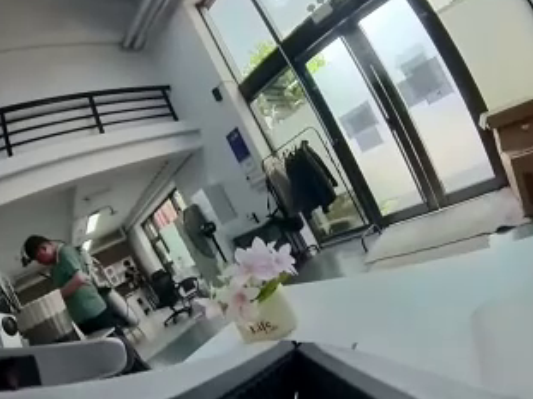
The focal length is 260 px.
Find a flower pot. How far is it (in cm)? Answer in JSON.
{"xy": [276, 319], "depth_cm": 45.0}
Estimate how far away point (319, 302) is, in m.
0.510
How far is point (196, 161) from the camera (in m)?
4.284
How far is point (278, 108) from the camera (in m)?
3.438
